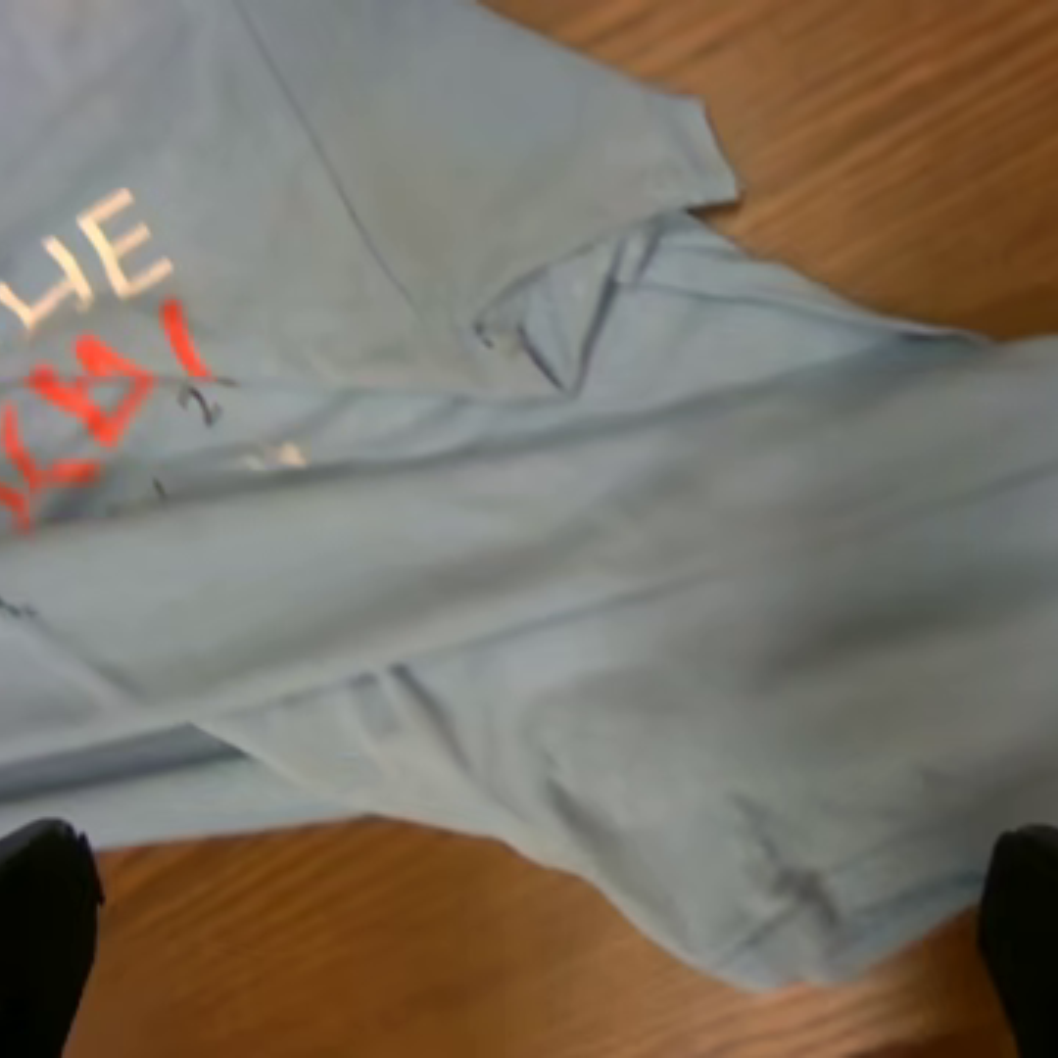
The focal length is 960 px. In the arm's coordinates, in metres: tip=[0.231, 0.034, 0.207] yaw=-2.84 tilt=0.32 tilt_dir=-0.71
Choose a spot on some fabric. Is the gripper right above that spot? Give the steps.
Fabric: pixel (727, 586)
Where the gripper would land: (658, 531)
Offset right in the image ≈ 0.022 m
Offset up in the image ≈ -0.016 m
Image right, in the arm's axes = (cos(yaw), sin(yaw)) = (cos(-2.84), sin(-2.84)) = (-0.955, -0.297)
Image up, in the arm's axes = (-sin(yaw), cos(yaw)) = (0.297, -0.955)
Move = offset right * image right + offset up * image up = 0.022 * (-0.955, -0.297) + (-0.016) * (0.297, -0.955) = (-0.026, 0.009) m
Target = tip + move = (0.231, 0.034) + (-0.026, 0.009) = (0.205, 0.043) m
Distance to move = sqrt((-0.026)^2 + 0.009^2) = 0.028 m
Lined up (within 0.02 m)? 0.028 >= 0.02, so no
